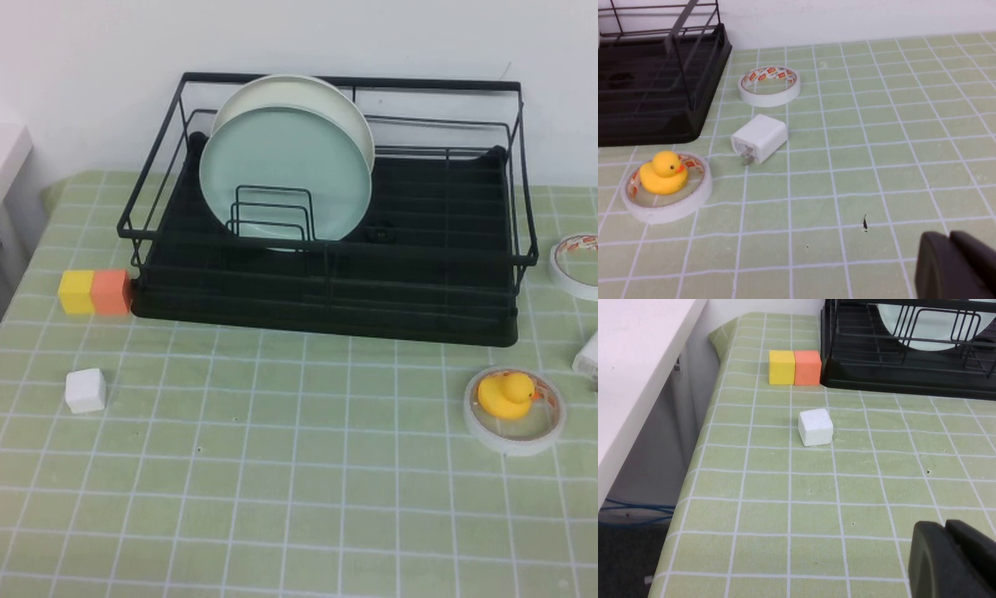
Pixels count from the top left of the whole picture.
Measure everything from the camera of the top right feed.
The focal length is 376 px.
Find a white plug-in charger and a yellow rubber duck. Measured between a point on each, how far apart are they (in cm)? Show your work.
White plug-in charger: at (758, 139), depth ≈ 40.3 cm
Yellow rubber duck: at (662, 174), depth ≈ 36.8 cm
Difference across the image ≈ 9.7 cm
Depth difference = 40.3 − 36.8 = 3.5 cm
Total distance = √(difference across the image² + depth difference²) = √(9.7² + 3.5²) = 10.3 cm
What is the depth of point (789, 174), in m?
0.396
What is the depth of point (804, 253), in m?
0.320
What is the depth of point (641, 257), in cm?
32.8
